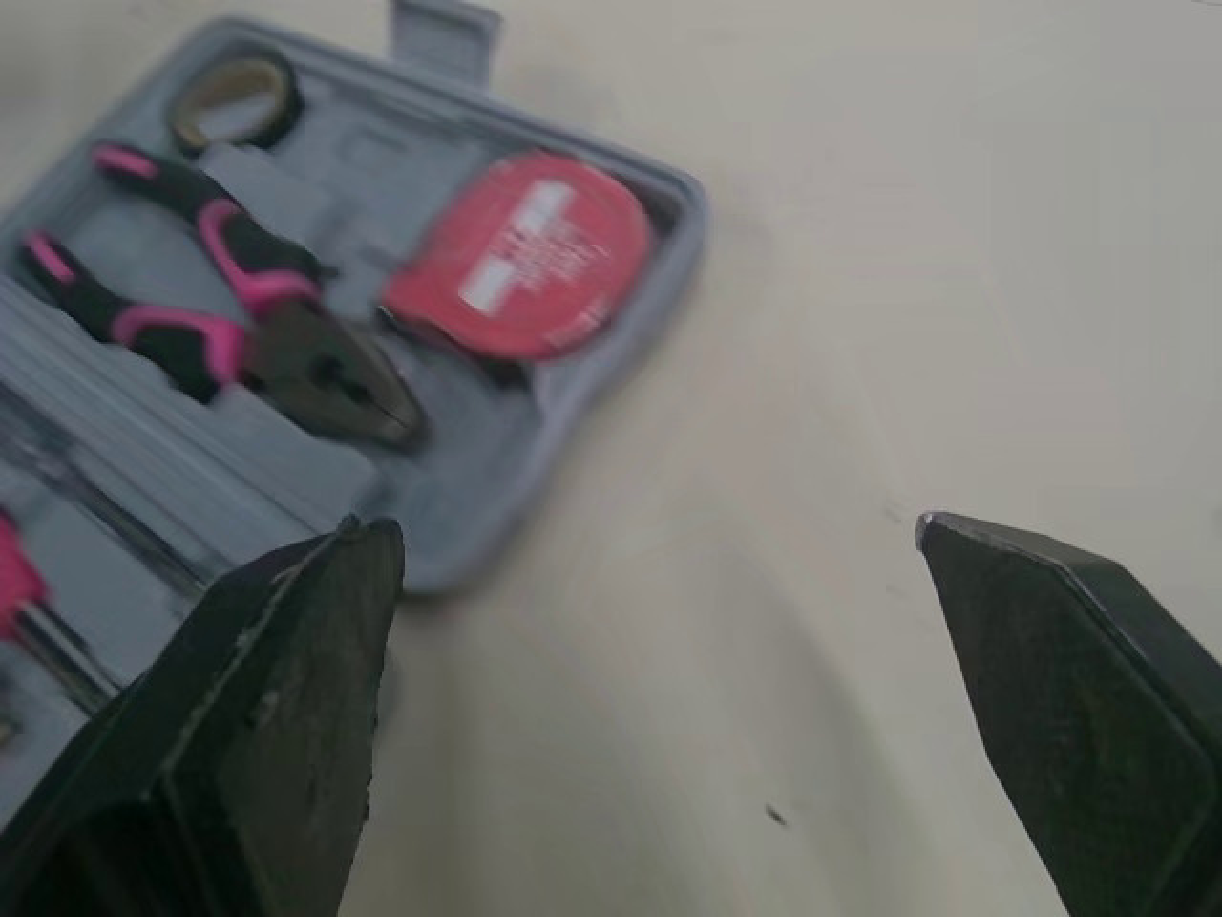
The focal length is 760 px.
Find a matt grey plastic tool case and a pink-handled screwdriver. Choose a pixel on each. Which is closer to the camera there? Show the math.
Matt grey plastic tool case: pixel (392, 138), depth ≈ 21.7 cm
Pink-handled screwdriver: pixel (31, 621), depth ≈ 17.8 cm
Compare the depths: 17.8 < 21.7
Closer: pink-handled screwdriver
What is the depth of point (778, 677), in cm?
13.8
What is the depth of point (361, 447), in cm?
17.2
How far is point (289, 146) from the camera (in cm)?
22.8
